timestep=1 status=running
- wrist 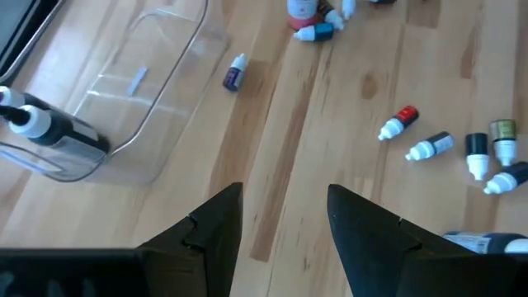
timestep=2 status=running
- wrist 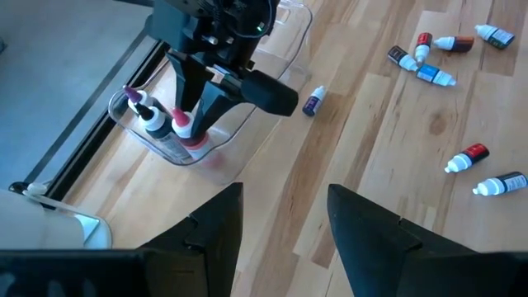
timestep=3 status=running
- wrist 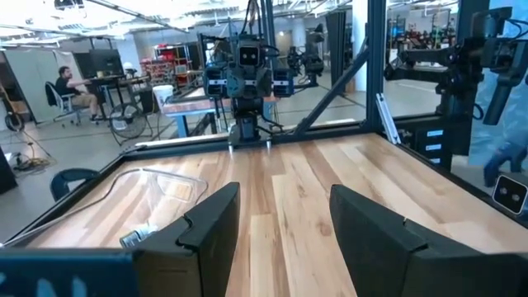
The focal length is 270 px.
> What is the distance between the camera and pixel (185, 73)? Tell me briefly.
Along the camera's viewing axis, pixel (185, 73) is 4264 mm out.
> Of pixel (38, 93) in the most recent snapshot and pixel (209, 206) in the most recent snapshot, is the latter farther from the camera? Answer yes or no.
No.
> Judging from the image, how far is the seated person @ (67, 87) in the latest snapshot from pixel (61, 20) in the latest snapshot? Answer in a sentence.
Taking depth into account, the seated person @ (67, 87) in the latest snapshot and pixel (61, 20) in the latest snapshot are 949 mm apart.
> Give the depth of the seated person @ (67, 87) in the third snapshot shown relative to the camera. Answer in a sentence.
By my estimate, the seated person @ (67, 87) in the third snapshot shown is 4090 mm from the camera.
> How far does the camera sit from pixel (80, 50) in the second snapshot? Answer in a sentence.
The range from the camera to pixel (80, 50) in the second snapshot is 2057 mm.
